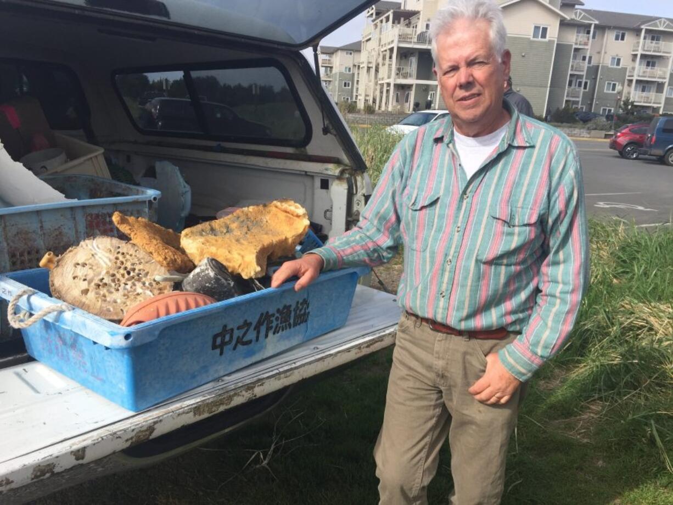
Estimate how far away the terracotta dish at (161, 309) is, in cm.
186.8
